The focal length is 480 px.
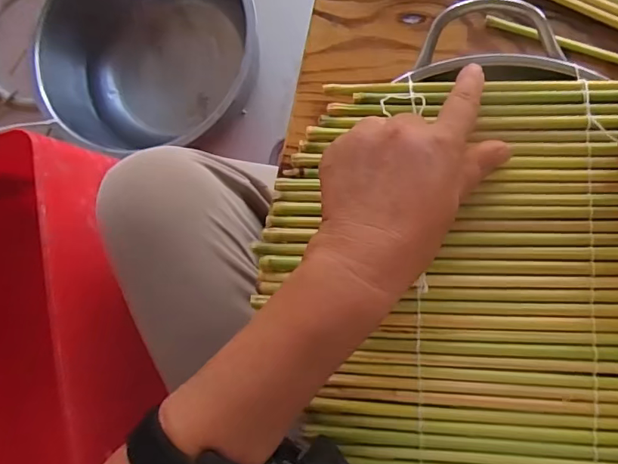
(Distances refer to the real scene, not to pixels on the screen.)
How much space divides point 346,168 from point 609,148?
0.165m

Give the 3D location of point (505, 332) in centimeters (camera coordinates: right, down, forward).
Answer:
(12.3, 6.2, 29.2)

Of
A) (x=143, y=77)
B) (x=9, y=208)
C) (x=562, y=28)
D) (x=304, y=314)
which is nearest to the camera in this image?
(x=304, y=314)

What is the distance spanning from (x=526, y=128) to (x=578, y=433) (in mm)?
185

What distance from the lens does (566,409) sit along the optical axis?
277 mm

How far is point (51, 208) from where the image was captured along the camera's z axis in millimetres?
424

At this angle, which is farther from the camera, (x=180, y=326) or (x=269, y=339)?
(x=180, y=326)

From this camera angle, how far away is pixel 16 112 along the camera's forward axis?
1.000 metres

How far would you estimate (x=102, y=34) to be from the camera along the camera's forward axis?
900 mm

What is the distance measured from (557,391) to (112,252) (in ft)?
1.044

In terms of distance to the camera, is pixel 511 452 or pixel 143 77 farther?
pixel 143 77

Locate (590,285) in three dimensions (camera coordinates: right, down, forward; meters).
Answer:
(0.170, 0.032, 0.274)

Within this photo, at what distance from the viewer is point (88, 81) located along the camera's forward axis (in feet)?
3.022

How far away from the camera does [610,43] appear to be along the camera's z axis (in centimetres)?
34.4

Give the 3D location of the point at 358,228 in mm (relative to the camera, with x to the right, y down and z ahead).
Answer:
(26, -2, 246)

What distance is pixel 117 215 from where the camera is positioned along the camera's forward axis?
366mm

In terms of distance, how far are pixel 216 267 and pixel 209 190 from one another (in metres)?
0.063

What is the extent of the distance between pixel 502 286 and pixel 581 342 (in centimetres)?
5.5

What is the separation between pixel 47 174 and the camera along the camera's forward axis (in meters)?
0.428

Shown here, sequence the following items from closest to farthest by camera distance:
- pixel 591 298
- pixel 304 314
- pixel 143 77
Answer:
pixel 304 314, pixel 591 298, pixel 143 77

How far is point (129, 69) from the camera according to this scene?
3.120 ft

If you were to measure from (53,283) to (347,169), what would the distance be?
0.280 m

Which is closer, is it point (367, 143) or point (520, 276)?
point (367, 143)
